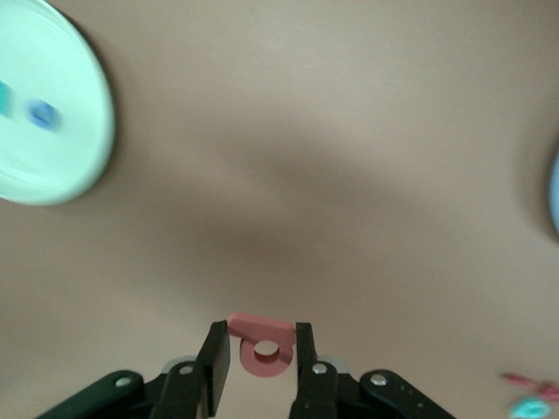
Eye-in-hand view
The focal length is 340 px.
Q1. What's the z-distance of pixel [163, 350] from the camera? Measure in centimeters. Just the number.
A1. 42.4

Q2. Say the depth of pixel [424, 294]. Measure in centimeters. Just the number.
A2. 36.6

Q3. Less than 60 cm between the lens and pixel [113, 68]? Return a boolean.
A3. true

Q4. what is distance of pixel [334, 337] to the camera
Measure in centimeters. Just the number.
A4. 39.4

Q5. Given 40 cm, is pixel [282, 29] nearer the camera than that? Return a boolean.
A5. true

